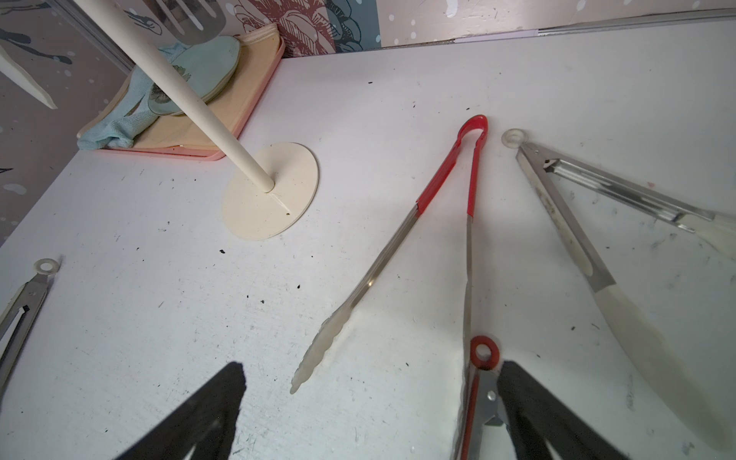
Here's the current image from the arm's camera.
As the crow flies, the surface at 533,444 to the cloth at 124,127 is 25 in.
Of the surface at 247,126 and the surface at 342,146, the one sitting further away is the surface at 247,126.
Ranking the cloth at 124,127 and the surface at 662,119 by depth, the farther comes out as the cloth at 124,127.
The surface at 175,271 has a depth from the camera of 13 in.
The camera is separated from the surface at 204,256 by 13 in.
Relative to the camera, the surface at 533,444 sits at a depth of 3 in.
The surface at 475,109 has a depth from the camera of 12 in.
